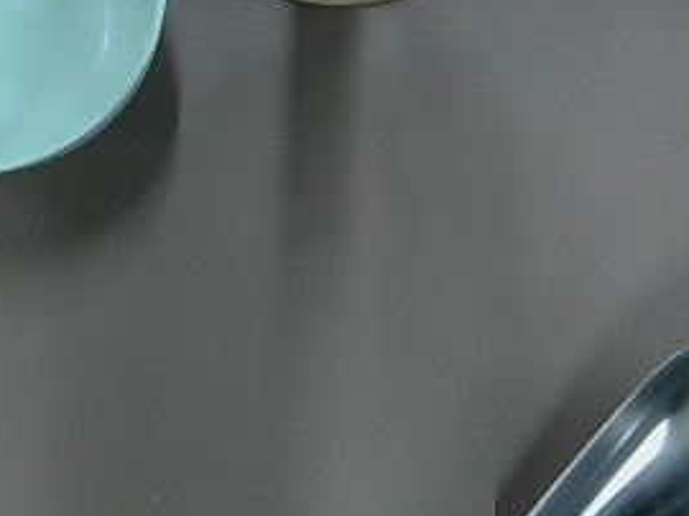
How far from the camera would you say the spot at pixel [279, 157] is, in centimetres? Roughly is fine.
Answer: It's roughly 45 centimetres from the lens.
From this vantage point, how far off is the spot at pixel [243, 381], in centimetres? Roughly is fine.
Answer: Maybe 44 centimetres.
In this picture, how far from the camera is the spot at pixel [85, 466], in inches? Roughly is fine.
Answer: That's 17 inches.
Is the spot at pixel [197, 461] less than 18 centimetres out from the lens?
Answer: no
